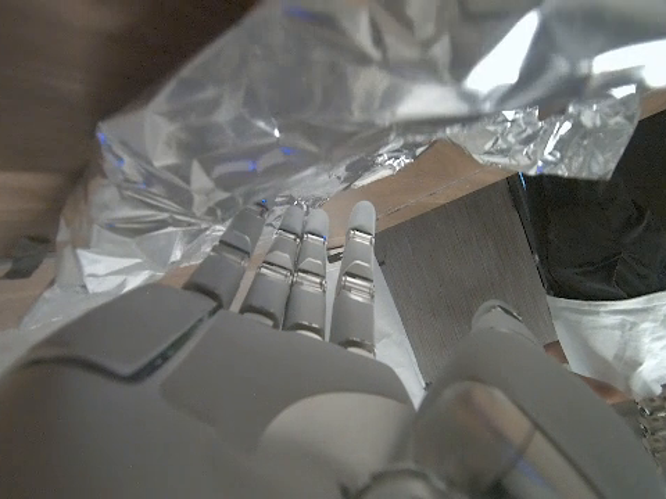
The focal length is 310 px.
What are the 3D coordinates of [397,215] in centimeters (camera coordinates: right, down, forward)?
(12.0, -5.8, 57.6)

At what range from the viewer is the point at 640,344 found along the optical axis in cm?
85.3

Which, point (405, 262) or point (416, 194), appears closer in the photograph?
point (416, 194)

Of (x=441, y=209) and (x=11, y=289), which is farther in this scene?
(x=441, y=209)

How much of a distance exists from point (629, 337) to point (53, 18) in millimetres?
1208

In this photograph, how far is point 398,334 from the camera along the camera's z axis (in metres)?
0.90

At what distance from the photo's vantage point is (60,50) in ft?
0.24

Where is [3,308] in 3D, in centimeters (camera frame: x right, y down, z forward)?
(-27.6, 4.6, 25.3)

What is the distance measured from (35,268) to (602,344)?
1222 millimetres

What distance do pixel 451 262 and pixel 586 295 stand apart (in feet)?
2.89

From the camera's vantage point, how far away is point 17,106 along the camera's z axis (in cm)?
8.1

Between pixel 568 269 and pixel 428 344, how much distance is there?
3.521 feet

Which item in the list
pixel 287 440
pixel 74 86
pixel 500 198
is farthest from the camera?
pixel 500 198

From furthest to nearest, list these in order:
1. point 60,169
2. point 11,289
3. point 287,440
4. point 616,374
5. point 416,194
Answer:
1. point 616,374
2. point 416,194
3. point 11,289
4. point 60,169
5. point 287,440

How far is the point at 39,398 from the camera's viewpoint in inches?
1.82

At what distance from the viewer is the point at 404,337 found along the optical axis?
3.004 feet

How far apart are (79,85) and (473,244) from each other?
1814mm

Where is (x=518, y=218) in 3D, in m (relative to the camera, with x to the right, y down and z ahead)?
(0.950, -0.146, 1.601)

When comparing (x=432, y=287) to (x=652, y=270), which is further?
(x=432, y=287)

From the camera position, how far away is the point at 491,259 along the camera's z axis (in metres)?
1.66

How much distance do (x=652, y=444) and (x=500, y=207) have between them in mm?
1559

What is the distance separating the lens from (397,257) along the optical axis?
1869 millimetres

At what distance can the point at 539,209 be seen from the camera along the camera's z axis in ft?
3.03
